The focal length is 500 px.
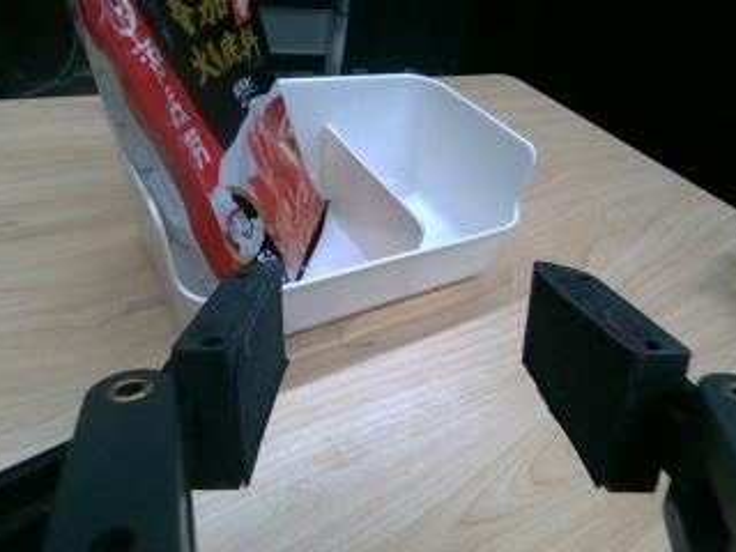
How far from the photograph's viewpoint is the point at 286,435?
0.240 m

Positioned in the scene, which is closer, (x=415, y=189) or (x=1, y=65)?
(x=415, y=189)

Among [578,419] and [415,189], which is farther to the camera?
[415,189]

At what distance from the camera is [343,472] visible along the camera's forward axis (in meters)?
0.233

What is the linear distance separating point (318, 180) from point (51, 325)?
19.9 centimetres

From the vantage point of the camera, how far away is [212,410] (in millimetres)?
71

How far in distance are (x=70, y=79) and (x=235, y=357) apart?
6.900 ft

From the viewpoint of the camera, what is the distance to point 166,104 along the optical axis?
0.682 ft

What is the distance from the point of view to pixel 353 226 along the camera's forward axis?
1.144 ft

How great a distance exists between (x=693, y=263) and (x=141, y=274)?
0.438m

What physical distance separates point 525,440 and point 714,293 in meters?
0.250

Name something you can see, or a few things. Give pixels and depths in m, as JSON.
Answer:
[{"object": "packet", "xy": [205, 127], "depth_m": 0.238}, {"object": "divider", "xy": [366, 196], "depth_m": 0.323}]

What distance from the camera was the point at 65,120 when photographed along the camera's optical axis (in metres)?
0.407

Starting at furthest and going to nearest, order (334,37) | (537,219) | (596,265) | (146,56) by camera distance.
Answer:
(334,37) → (537,219) → (596,265) → (146,56)

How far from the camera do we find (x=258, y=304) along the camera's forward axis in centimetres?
8.5

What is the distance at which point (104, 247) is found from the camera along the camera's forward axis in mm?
308

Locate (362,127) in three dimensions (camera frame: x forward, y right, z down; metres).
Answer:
(0.373, -0.005, -0.111)

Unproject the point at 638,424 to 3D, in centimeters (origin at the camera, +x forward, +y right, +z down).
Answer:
(7.3, 3.9, 2.2)
